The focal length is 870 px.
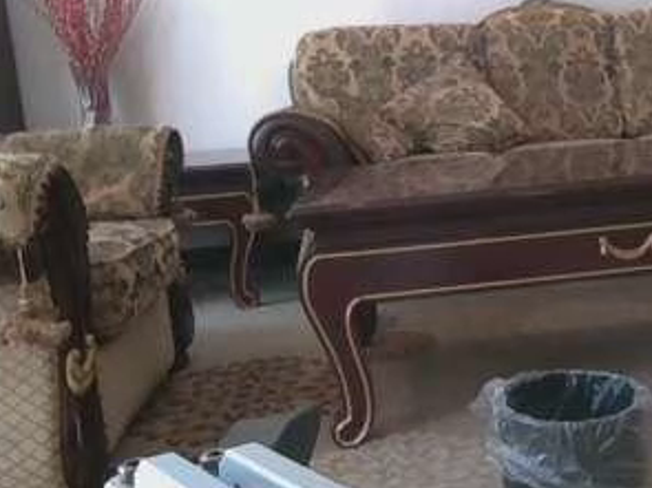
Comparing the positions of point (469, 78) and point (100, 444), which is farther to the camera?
point (469, 78)

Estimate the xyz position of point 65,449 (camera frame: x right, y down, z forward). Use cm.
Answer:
(-44.5, 35.7, 162.7)

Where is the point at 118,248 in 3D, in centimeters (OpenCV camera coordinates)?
(-42.0, 0.8, 190.6)

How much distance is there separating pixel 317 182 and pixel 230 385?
22.76 inches

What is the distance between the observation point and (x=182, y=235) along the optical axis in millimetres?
3710

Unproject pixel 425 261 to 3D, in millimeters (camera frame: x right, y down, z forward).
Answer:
(203, 36, 1756)

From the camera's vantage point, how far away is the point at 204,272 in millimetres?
3775

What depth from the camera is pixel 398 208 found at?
1.705 m

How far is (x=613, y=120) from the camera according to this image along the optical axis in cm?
337.8

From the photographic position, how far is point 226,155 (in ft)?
10.500

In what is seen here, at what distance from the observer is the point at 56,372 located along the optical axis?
1.637 m

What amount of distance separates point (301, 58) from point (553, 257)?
6.423 ft

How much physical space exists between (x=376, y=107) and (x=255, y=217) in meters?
0.728

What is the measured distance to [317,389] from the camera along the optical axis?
219.3 centimetres

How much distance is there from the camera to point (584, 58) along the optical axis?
3385mm

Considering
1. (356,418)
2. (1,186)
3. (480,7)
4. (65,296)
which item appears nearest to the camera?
(1,186)

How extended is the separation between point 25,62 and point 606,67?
2387 millimetres

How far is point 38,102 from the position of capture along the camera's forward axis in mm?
3855

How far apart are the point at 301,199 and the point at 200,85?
2137 mm

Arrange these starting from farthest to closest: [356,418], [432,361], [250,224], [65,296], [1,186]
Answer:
1. [250,224]
2. [432,361]
3. [356,418]
4. [65,296]
5. [1,186]

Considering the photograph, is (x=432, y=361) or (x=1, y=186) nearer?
(x=1, y=186)

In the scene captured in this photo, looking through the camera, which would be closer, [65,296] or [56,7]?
[65,296]

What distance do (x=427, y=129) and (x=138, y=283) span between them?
1.579 meters
